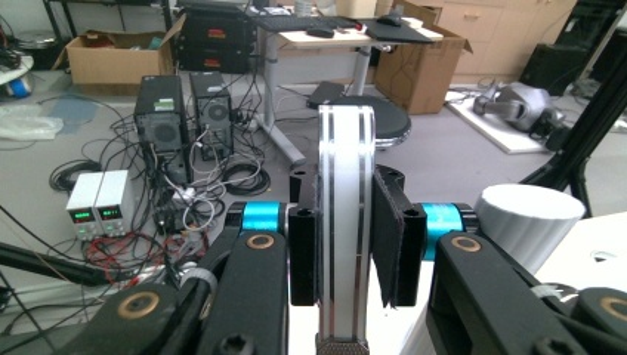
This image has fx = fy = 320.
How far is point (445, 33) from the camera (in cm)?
219.1
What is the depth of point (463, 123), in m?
2.280
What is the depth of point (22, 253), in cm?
87.4
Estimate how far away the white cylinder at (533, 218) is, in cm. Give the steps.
Physical size ≈ 1.9 cm
Opposite edges: (493, 185), (559, 240)
Size in pixels = sqrt((559 - 493)^2 + (240 - 185)^2) = 86 px
Distance = focal length * physical size / size in pixels = 320 * 1.9 / 86 = 7.1 cm
